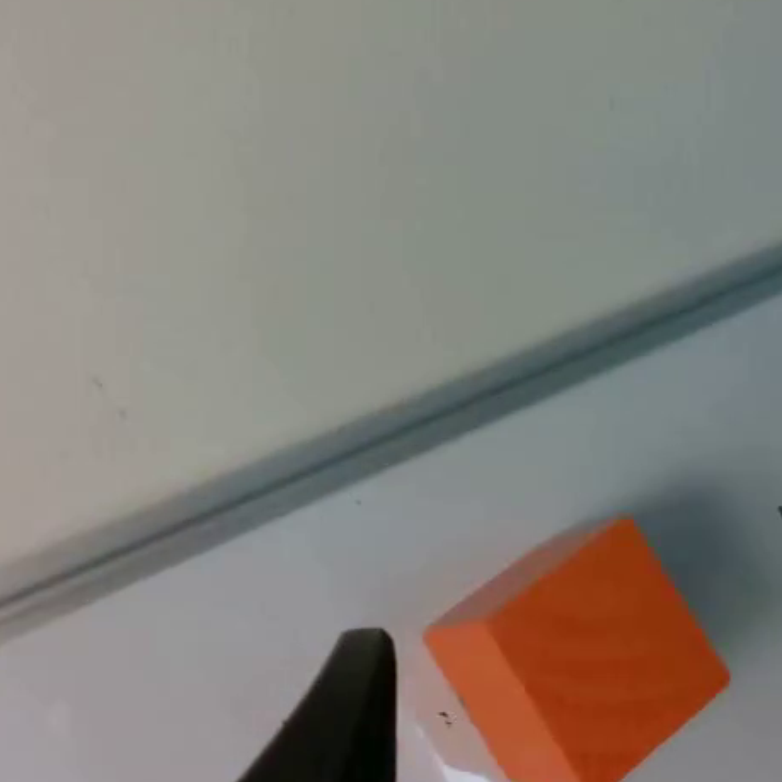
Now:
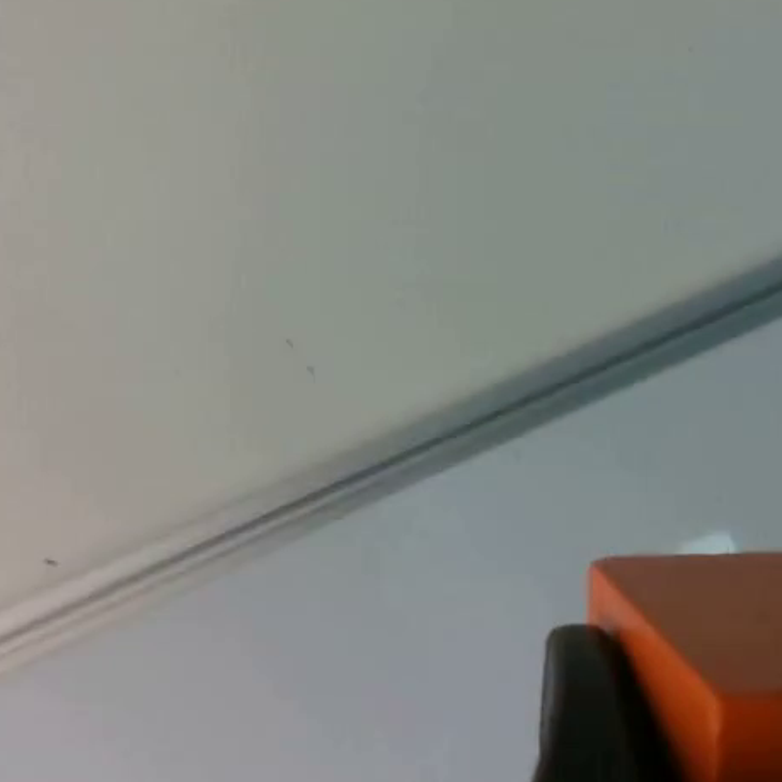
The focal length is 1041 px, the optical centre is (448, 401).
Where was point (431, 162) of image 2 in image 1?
[250, 188]
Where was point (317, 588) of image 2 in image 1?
[112, 670]
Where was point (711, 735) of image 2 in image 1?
moved
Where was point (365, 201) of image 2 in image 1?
[175, 223]
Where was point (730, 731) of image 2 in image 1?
moved
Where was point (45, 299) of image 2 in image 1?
out of view
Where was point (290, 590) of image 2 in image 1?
[77, 674]
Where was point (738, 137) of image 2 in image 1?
[557, 192]
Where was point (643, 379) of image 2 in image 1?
[476, 427]
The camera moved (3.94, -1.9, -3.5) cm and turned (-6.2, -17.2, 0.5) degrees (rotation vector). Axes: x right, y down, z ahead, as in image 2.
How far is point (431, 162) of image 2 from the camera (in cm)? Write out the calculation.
Match in image 1: (250, 188)
Lens distortion: small
Without the rotation = (250, 188) rotated by (6.2, 17.2, -0.5) degrees = (562, 70)
Shift in x = 562 − 431 = 131 px
Pixels from centre = 562 − 448 = 114 px
Depth = (focal length × move right − pixels from centre × move ahead) / shift = (1041 × 3.94 − 114 × (-3.5)) / 131 = (4101.54 − (-399)) / 131 = 4500.54 / 131 = 34.4 cm
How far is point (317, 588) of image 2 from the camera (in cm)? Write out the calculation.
Match in image 1: (112, 670)
Lens distortion: small
Without the rotation = (112, 670) rotated by (6.2, 17.2, -0.5) degrees = (441, 544)
Shift in x = 441 − 317 = 124 px
Pixels from centre = 441 − 448 = -7 px
Depth = (focal length × move right − pixels from centre × move ahead) / shift = (1041 × 3.94 − (-7) × (-3.5)) / 124 = (4101.54 − 24.5) / 124 = 4077.04 / 124 = 32.9 cm
